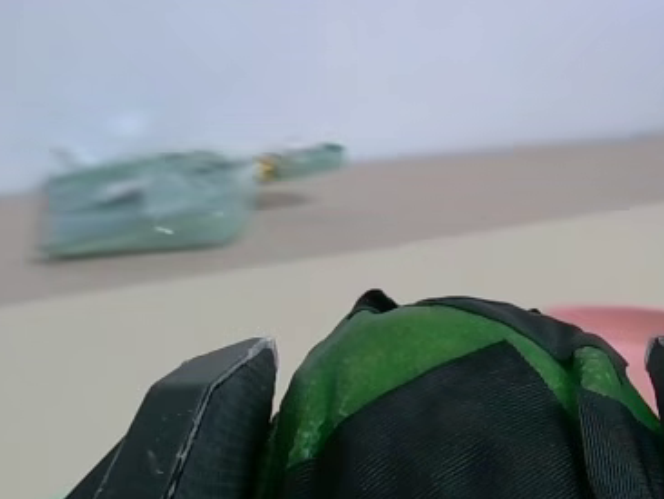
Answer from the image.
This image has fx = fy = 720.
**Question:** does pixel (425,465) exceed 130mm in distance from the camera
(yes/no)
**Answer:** no

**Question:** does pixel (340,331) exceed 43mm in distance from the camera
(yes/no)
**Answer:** yes

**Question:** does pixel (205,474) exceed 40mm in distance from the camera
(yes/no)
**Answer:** yes

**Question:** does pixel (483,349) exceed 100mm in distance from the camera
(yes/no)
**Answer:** no

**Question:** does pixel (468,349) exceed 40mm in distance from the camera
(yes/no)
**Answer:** yes

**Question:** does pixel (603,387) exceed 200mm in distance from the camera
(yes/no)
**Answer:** no

